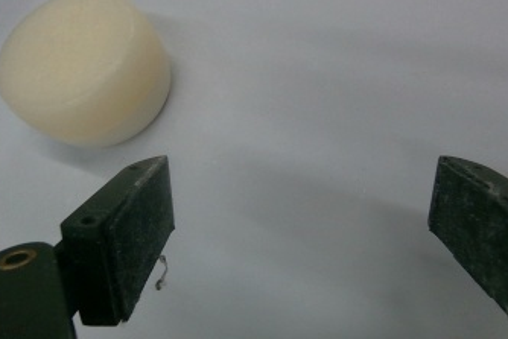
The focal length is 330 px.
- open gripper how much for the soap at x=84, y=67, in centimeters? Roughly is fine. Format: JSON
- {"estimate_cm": 7}
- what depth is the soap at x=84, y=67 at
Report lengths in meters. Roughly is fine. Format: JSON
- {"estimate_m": 0.12}
